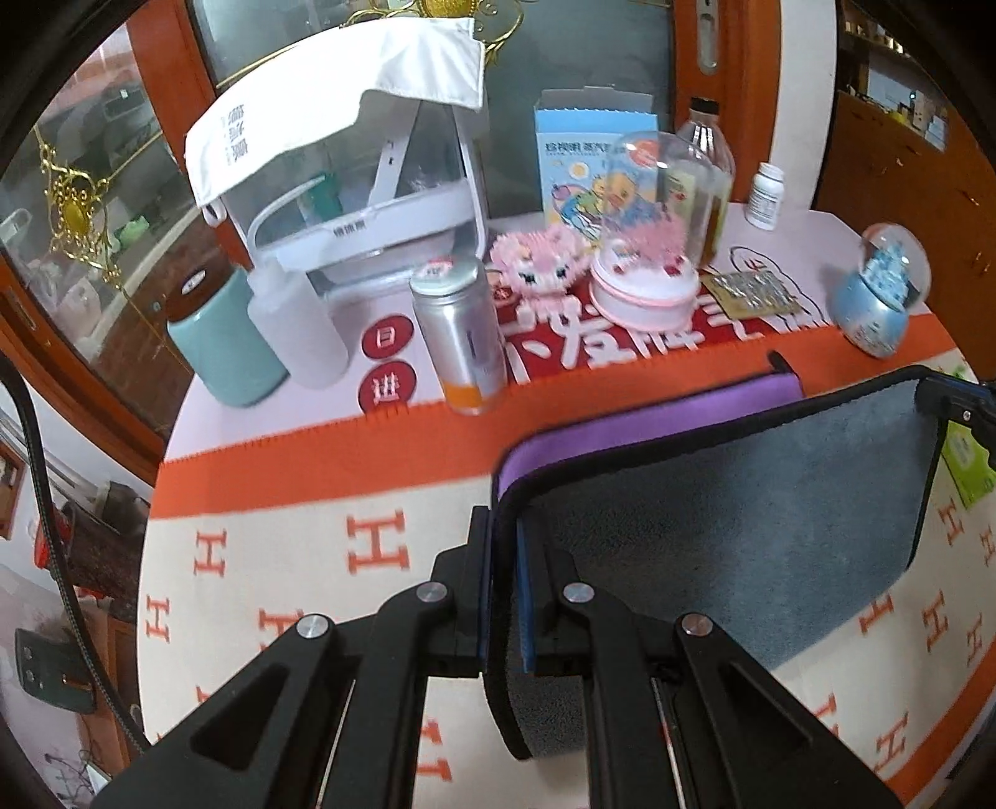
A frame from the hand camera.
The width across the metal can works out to 49 mm.
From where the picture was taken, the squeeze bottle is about 292 mm away.
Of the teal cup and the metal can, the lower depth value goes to the metal can.
